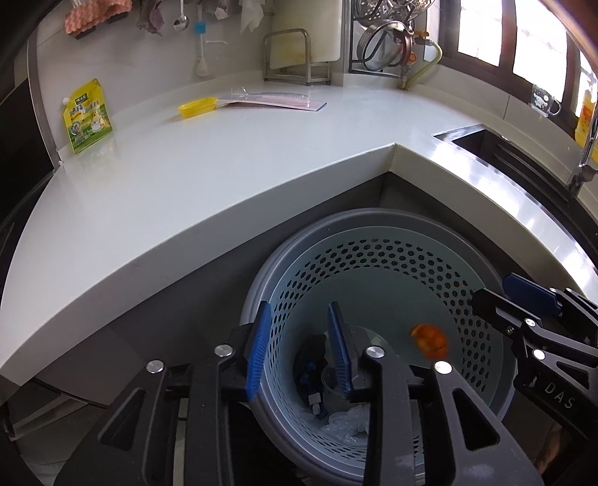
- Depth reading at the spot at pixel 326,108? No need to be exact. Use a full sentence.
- From the viewpoint of this photo, the spot at pixel 326,108 is 12 inches away.
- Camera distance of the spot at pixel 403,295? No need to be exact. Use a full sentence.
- Relative to the camera, the spot at pixel 403,295 sits at a depth of 12 inches.
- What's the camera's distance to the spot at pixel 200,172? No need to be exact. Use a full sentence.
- The spot at pixel 200,172 is at a depth of 7 inches.
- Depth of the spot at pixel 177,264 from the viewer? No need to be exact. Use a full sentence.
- The distance from the camera to the spot at pixel 177,264 comes out to 5 inches.
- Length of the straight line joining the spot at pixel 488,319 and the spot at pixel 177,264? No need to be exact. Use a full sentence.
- Taking depth into account, the spot at pixel 488,319 and the spot at pixel 177,264 are 8 inches apart.
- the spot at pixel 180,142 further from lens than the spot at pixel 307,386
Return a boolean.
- false
